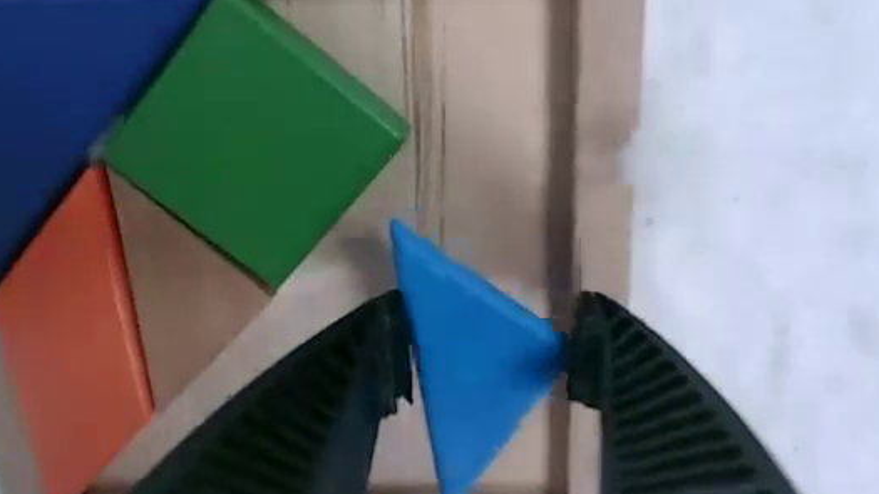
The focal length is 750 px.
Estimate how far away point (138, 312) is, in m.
0.13
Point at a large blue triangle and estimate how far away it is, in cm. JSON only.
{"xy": [27, 77], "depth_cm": 12.0}
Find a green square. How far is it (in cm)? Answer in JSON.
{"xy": [253, 136], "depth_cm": 11.9}
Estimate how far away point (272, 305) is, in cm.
14.0
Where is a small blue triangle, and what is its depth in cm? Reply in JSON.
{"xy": [471, 362], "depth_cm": 12.0}
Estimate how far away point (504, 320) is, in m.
0.12
